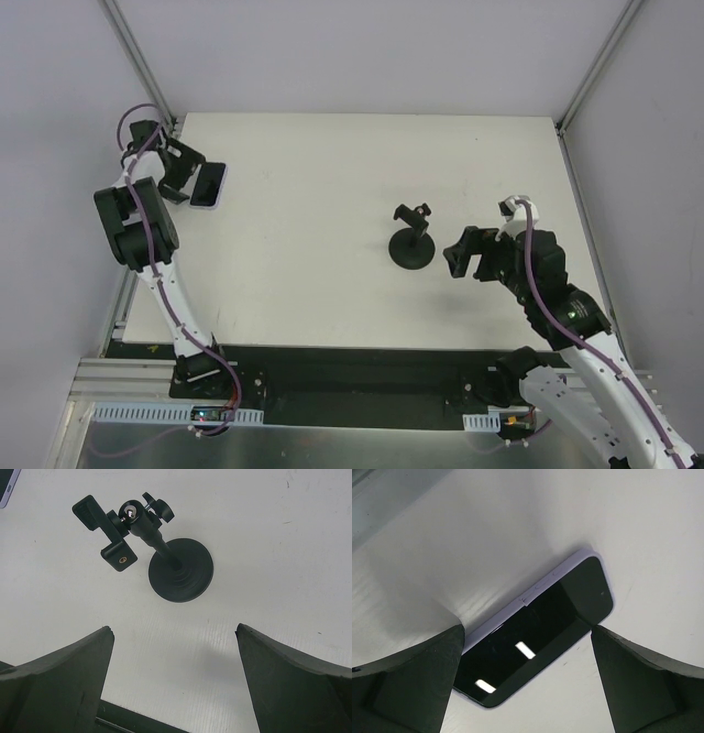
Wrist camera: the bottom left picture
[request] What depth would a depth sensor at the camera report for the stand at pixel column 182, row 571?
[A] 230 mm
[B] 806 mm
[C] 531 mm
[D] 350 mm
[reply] D
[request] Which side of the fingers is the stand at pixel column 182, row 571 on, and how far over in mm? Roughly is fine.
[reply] 9 mm to the right
